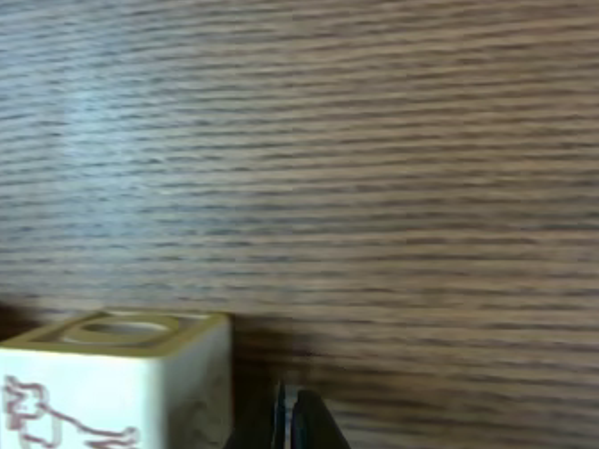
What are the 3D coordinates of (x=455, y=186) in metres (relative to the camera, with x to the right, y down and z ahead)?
(0.027, -0.007, 0.099)

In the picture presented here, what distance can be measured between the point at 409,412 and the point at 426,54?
6.3 centimetres

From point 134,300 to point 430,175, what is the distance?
0.06m

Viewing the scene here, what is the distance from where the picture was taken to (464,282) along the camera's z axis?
100mm

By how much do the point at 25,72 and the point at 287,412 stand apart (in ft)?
0.29

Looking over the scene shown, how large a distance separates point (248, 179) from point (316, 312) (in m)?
0.03

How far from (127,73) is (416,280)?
0.07 metres

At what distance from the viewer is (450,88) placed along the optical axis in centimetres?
9.8

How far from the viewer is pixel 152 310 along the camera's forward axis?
0.12 metres

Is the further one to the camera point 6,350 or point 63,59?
point 63,59

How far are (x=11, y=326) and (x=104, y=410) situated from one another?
5.3 cm

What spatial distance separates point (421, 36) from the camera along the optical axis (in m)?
0.10

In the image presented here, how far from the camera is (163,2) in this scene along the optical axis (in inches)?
4.31

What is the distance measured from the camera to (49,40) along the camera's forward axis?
116 mm

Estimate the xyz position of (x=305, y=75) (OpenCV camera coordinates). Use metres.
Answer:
(0.001, -0.027, 0.104)

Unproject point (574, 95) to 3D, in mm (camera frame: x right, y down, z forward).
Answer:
(45, -21, 94)

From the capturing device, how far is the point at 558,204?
0.10 metres

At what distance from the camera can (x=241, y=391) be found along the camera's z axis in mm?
112

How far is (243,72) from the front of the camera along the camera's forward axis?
10.7cm

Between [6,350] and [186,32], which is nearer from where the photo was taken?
[6,350]
